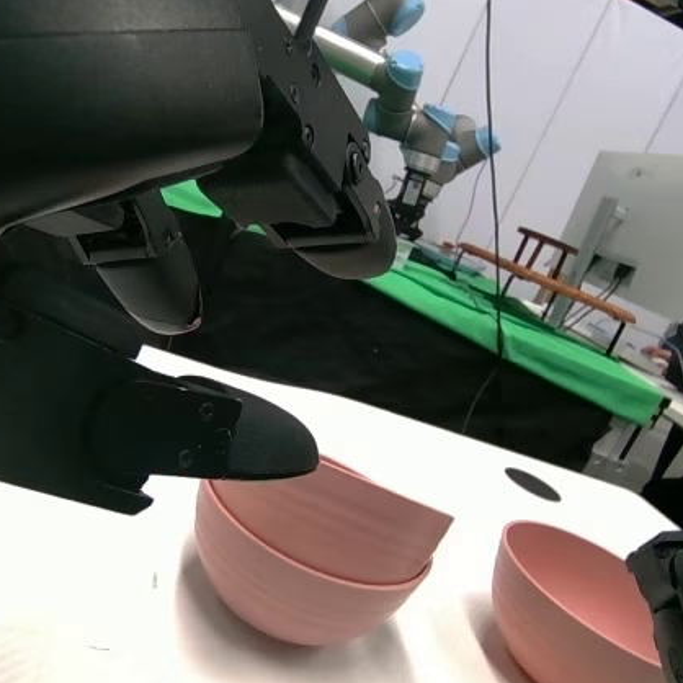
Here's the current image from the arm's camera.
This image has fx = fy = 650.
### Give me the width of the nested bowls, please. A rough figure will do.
10 cm

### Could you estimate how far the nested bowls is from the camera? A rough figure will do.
26 cm

